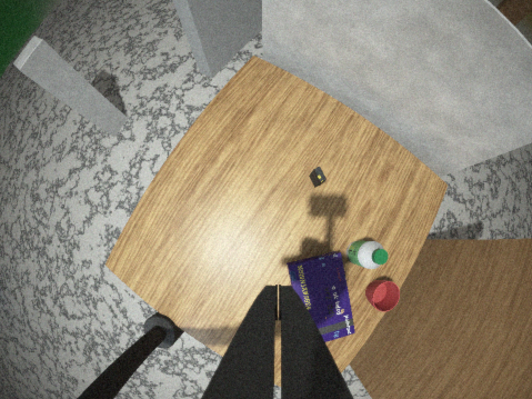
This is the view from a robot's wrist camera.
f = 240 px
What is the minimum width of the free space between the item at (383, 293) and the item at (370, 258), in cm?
4.9 cm

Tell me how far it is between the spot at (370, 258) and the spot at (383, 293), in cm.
17.3 cm

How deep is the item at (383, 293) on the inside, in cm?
5.4 cm

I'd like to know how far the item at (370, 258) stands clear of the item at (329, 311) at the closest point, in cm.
2.5 cm

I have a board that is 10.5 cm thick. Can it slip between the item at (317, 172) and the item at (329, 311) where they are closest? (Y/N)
Y

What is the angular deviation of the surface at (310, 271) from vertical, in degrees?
90 deg

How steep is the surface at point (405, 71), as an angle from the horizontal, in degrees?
90 deg

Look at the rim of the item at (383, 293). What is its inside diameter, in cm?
6.8 cm

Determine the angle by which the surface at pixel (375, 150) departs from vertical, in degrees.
90 deg

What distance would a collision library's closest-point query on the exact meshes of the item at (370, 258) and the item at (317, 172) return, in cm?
15.3 cm

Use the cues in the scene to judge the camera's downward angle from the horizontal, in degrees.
82 deg

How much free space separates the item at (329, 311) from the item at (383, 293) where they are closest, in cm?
4.9 cm

